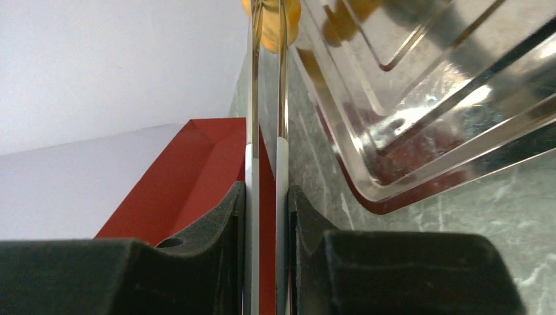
Relative to the end effector, the silver metal tray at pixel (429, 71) falls on the right.
Looking down the gripper's axis, the fingertips are behind the silver metal tray by 0.060 m.
